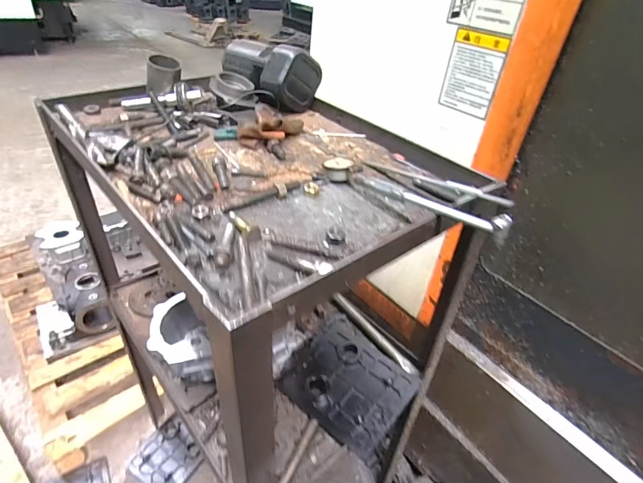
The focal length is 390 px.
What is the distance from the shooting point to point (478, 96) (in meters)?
0.736

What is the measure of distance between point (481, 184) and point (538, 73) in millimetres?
208

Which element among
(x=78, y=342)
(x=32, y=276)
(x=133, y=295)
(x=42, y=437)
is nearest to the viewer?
(x=133, y=295)

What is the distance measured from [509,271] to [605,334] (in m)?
0.205

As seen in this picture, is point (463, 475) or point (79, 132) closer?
point (79, 132)

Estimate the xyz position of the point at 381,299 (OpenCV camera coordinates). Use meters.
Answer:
(0.174, 0.166, 1.126)

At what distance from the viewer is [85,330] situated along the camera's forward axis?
4.632ft

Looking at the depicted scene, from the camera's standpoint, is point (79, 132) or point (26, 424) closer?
point (79, 132)

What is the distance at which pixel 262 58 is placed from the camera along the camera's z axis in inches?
33.45

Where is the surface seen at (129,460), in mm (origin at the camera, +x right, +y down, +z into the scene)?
(-620, 705, 1265)

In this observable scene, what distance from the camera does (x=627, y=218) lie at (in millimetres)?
675

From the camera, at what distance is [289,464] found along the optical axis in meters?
0.740

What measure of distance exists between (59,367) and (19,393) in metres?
0.179

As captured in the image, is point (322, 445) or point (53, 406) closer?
point (322, 445)

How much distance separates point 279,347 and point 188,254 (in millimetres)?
428

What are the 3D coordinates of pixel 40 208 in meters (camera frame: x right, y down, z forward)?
(-1.588, -0.187, 2.221)

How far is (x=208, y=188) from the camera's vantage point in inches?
23.50

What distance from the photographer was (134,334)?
3.298 ft

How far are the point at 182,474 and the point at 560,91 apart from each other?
143.5cm

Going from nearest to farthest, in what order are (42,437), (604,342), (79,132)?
(79,132) → (604,342) → (42,437)

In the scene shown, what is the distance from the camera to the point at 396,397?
2.650 feet

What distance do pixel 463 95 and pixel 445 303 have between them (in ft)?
1.333

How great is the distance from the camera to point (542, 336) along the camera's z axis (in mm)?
846
